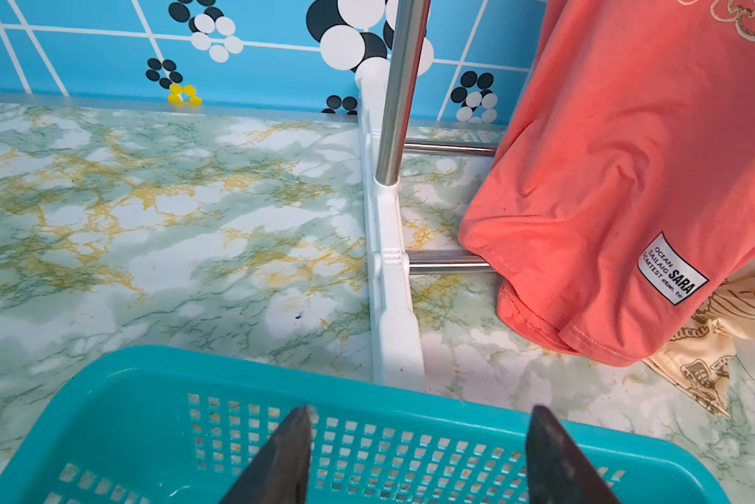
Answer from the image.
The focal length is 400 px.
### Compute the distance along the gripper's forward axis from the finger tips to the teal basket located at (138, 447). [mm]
Roughly 79 millimeters.

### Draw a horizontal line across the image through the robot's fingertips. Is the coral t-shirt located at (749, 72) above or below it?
Above.

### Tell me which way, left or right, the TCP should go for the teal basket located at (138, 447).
Left.

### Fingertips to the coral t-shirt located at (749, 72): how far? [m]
Roughly 0.332 meters.

